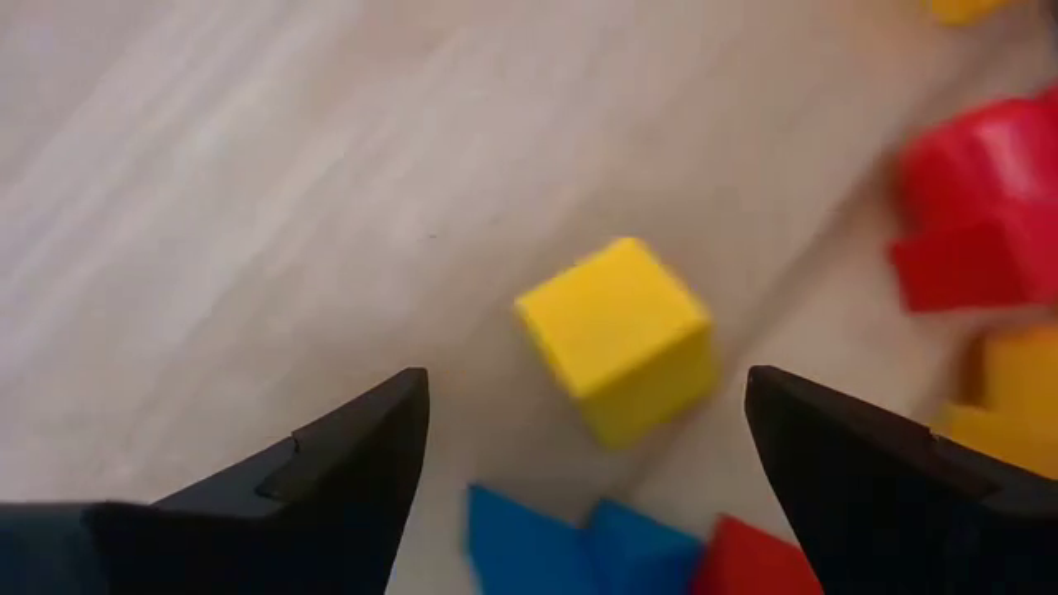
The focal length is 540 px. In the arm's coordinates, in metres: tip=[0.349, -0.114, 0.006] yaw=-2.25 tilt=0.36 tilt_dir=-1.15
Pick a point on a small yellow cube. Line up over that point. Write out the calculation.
Small yellow cube: pixel (617, 336)
Going straight down, the gripper lands at: (583, 396)
Gap right in the picture ≈ 0.004 m
Gap up in the picture ≈ 0.013 m
Picture right, in the arm's axes = (cos(yaw), sin(yaw)) = (cos(-2.25), sin(-2.25)) = (-0.628, -0.778)
Picture up, in the arm's axes = (-sin(yaw), cos(yaw)) = (0.778, -0.628)
Move = gap right · picture right + gap up · picture up = 0.004 · (-0.628, -0.778) + 0.013 · (0.778, -0.628) = (0.008, -0.011) m
Target = tip + move = (0.349, -0.114) + (0.008, -0.011) = (0.357, -0.125) m
Length of the move = √(0.008² + (-0.011)²) = 0.014 m
Already lined up (within 0.02 m)? 0.014 < 0.02, so yes
